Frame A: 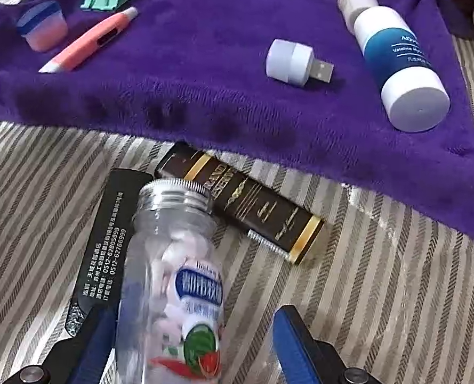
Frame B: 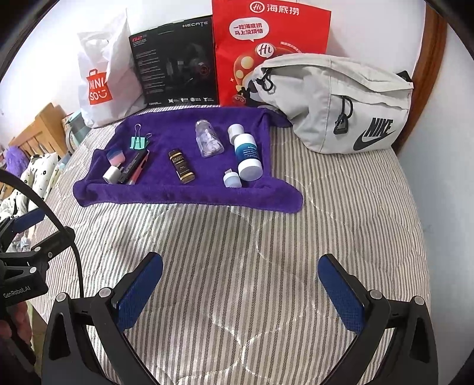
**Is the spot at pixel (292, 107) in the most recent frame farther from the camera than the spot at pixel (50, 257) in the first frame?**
Yep

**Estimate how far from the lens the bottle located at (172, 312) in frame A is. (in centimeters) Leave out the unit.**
9.1

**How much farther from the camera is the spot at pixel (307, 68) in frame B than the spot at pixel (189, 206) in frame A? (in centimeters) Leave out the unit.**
8.8

